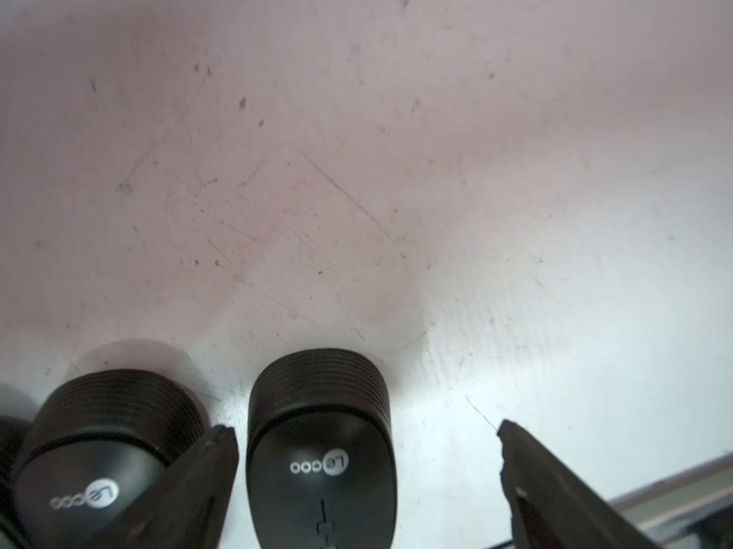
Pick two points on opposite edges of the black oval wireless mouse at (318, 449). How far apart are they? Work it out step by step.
True span ≈ 5.4 cm
Edges: (247, 449), (392, 449)
Span in pixels = 392 - 247 = 145 px
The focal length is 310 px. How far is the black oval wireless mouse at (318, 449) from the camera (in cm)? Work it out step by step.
Distance = focal length · true span / span in pixels = 310 · 5.4 / 145 = 11.5 cm
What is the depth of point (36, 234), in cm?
12.0
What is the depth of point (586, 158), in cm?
13.9
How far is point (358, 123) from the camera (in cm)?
12.7
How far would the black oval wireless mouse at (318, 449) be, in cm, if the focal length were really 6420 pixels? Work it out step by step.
Distance = focal length · true span / span in pixels = 6420 · 5.4 / 145 = 239.1 cm
